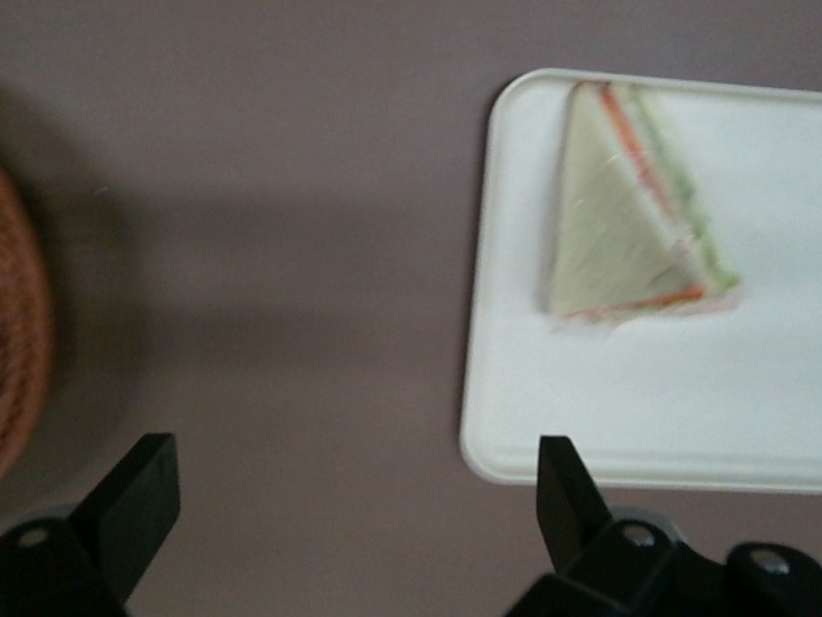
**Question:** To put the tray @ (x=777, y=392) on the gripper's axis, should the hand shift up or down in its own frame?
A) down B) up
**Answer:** A

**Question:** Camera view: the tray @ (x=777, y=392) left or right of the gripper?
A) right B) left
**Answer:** A

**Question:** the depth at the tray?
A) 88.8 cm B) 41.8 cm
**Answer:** B

